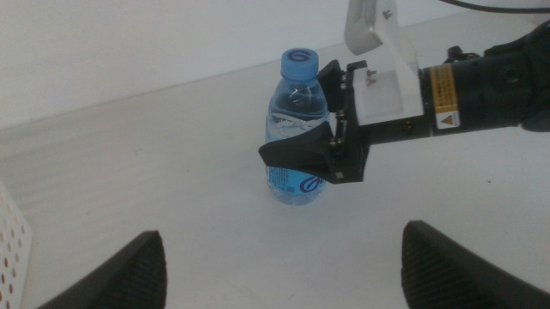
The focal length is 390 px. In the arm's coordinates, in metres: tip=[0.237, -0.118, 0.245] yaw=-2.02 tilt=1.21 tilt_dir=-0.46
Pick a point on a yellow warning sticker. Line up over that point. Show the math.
Yellow warning sticker: at (444, 86)
Spot straight below the gripper: below the image
Error right in the image ≈ 0.123 m
Error up in the image ≈ 0.177 m
Image right, in the arm's axes = (cos(yaw), sin(yaw)) = (cos(-2.02), sin(-2.02)) = (-0.434, -0.901)
Image up, in the arm's axes = (-sin(yaw), cos(yaw)) = (0.901, -0.434)
Move = error right * image right + error up * image up = 0.123 * (-0.434, -0.901) + 0.177 * (0.901, -0.434) = (0.106, -0.188) m
Target = tip + move = (0.237, -0.118) + (0.106, -0.188) = (0.343, -0.306) m
Length of the move = sqrt(0.106^2 + (-0.188)^2) = 0.216 m
Lined up before moving (within 0.02 m)? 0.216 >= 0.02, so no
